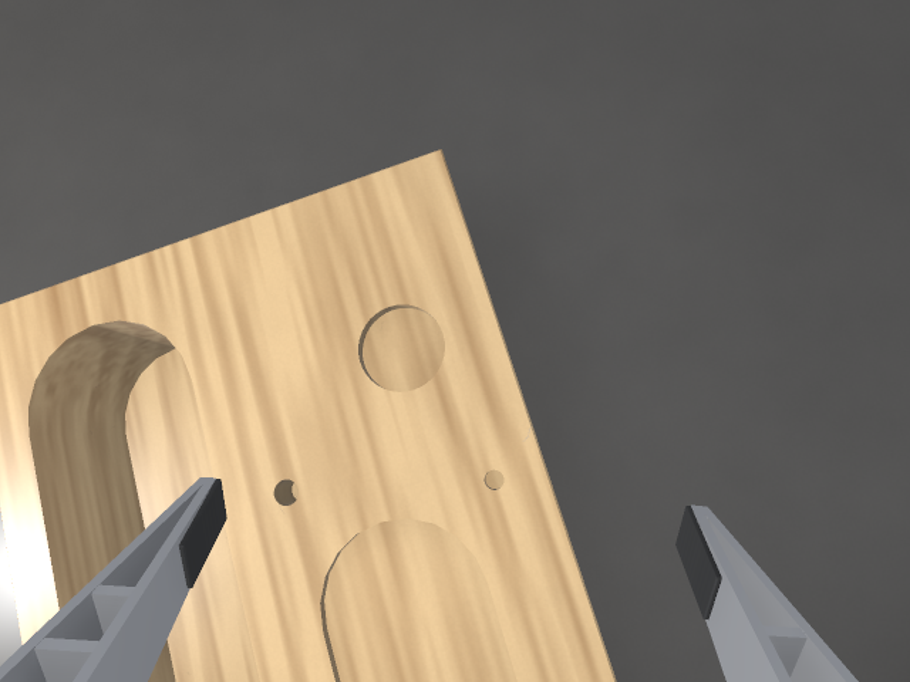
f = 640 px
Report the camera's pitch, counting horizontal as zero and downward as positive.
79°.
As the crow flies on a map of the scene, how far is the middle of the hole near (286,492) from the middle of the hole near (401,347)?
2 inches.
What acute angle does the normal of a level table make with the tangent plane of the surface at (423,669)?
90°.
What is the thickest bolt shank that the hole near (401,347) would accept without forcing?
1 inch.
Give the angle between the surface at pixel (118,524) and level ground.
90°.
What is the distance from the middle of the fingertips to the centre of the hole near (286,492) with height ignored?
2 inches.
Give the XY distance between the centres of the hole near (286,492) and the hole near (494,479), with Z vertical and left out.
2 inches.
